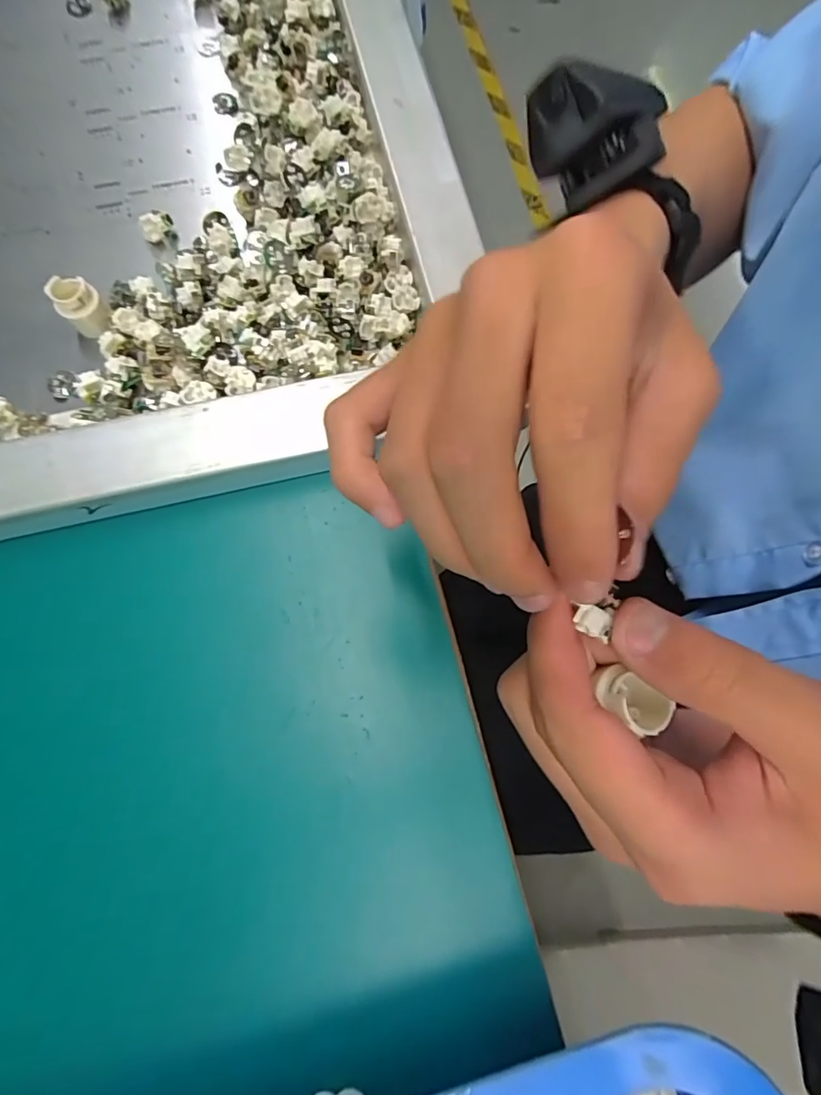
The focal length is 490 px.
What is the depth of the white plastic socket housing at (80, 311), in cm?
25.2
